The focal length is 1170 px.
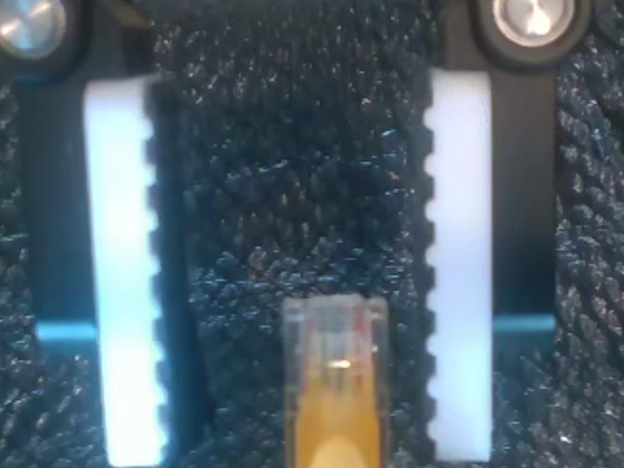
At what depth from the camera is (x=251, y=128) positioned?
468mm

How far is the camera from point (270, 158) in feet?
1.52

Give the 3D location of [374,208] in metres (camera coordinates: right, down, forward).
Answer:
(0.024, -0.010, 0.457)

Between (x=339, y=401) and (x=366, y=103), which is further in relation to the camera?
(x=366, y=103)

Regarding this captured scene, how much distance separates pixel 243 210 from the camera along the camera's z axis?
0.46 meters

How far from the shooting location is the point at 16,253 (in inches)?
18.15

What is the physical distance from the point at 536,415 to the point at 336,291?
0.09 m

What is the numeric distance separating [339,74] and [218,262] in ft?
0.30

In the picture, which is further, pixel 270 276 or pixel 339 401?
pixel 270 276

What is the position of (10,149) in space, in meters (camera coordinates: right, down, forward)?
(-0.119, -0.033, 0.472)

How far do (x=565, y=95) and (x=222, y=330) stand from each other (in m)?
0.16

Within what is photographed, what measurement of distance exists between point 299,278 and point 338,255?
17 millimetres

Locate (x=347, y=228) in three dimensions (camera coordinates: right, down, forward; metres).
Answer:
(0.014, -0.002, 0.456)

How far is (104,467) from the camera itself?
0.44m

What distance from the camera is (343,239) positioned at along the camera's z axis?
45.5 centimetres

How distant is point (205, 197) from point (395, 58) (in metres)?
0.09

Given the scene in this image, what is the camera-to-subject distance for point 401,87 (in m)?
0.47

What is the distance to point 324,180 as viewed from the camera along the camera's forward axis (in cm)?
46.1

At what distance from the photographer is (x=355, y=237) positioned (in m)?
0.46

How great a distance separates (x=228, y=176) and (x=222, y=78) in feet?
0.14
